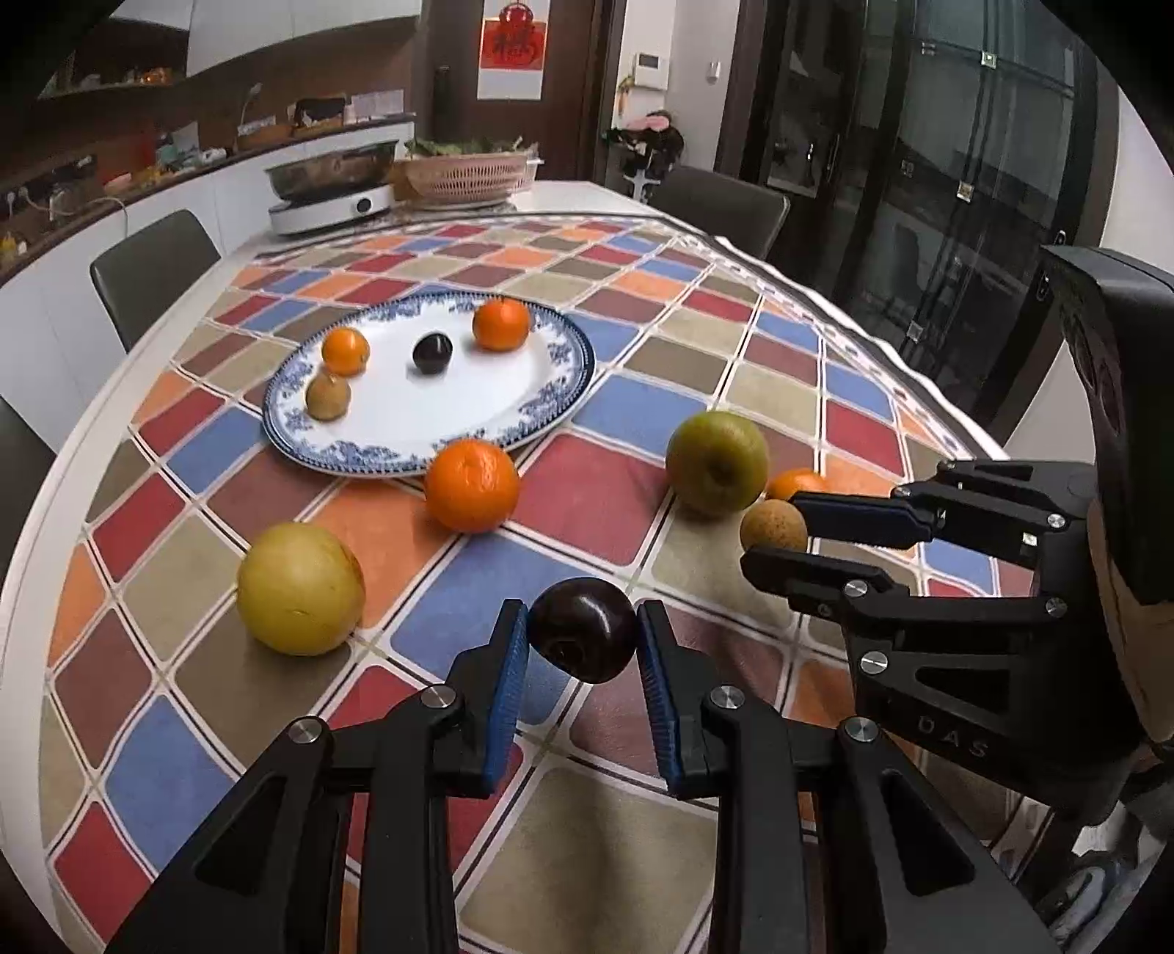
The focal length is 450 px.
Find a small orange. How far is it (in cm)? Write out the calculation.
Location: (470, 481)
Opposite edges: (451, 528), (493, 445)
Size in pixels = √((493 - 451)² + (528 - 445)²) = 93 px
Physical size ≈ 3.8 cm
Depth = focal length · physical size / size in pixels = 450 · 3.8 / 93 = 18.4 cm
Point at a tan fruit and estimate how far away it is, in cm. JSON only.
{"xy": [772, 521], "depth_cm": 15.6}
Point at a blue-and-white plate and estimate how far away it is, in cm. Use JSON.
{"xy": [499, 398], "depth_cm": 25.9}
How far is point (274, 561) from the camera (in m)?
0.122
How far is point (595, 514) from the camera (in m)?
0.208
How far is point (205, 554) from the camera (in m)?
0.166
